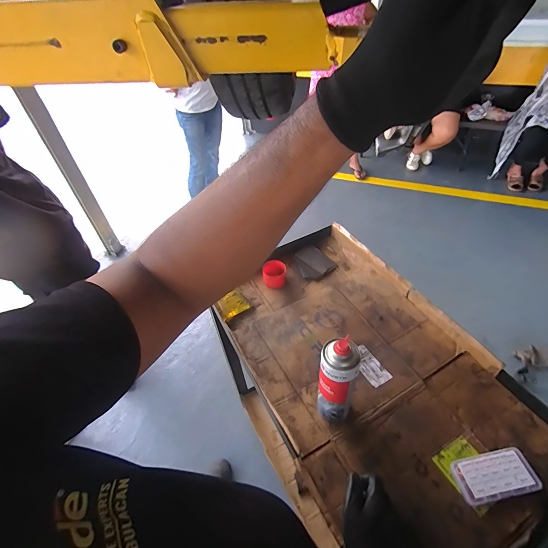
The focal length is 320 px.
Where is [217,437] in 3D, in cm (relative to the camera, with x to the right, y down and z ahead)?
(-24.6, 71.7, 139.7)

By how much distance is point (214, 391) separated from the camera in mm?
1564

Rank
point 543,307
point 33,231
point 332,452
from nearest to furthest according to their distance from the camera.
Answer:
1. point 332,452
2. point 33,231
3. point 543,307

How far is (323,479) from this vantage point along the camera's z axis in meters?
0.578

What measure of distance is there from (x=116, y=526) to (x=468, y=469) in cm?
58.3

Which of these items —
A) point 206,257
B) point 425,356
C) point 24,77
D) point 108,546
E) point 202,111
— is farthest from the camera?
point 202,111

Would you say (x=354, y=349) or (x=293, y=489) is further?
(x=293, y=489)

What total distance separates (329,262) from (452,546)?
0.669 metres

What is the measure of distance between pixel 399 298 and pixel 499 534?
1.590ft

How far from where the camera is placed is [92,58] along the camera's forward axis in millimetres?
375

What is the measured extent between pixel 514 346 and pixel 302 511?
1430 mm

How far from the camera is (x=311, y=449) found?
612 millimetres

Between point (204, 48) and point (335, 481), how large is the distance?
69.4 cm

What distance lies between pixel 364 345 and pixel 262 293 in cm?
30.8

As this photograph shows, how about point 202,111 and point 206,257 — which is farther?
point 202,111

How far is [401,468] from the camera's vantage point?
0.582 m

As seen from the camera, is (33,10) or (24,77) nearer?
(33,10)

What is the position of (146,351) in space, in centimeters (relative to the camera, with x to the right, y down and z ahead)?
(-11.3, 6.9, 28.5)

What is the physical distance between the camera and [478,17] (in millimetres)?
144

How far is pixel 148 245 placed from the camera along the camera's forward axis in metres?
0.303

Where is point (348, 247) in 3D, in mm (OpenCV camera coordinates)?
(229, -82, 979)

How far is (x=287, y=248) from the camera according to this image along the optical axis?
3.337 ft

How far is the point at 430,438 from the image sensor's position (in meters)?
0.612
